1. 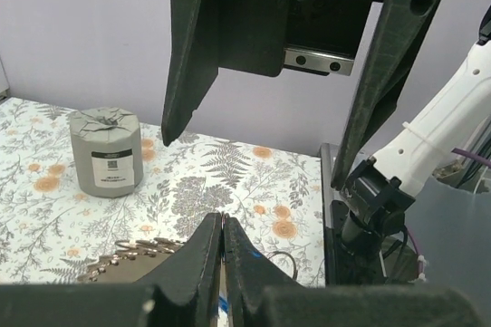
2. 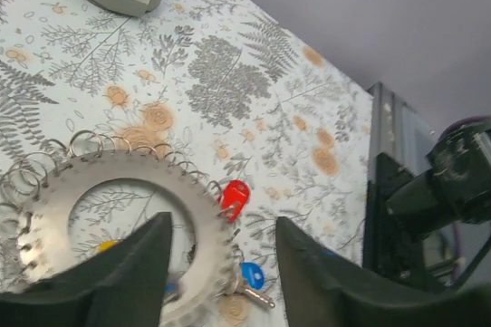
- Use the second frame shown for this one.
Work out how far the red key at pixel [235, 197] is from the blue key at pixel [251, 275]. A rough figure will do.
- Just about 3in.
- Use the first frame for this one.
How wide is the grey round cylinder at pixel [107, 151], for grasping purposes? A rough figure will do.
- Best guess: 4in.
